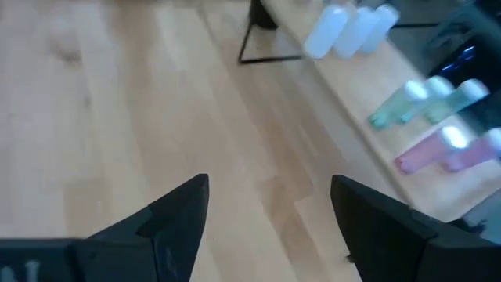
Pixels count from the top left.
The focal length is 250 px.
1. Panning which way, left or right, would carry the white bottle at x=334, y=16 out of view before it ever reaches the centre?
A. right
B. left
B
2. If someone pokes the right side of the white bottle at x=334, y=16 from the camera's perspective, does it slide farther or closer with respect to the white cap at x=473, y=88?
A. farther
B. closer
A
